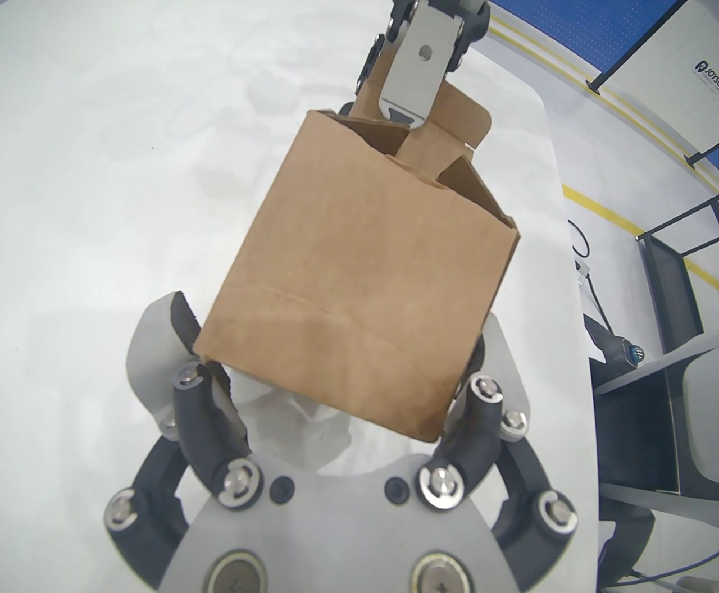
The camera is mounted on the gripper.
i need the depth for the spot at <141, 233>
Answer:
About 0.152 m.
i need the depth for the spot at <345, 35>
Answer:
About 0.286 m.
i need the depth for the spot at <83, 332>
Answer:
About 0.127 m.
i need the depth for the spot at <171, 95>
Answer:
About 0.190 m.
i need the depth for the spot at <66, 357>
Answer:
About 0.121 m.
